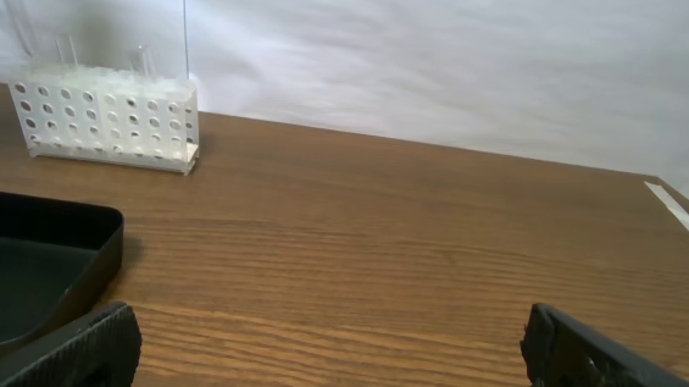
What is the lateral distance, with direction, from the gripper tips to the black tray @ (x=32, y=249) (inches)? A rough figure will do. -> Left: 10 inches.
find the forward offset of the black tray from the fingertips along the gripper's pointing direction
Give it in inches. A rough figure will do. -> Roughly 7 inches.
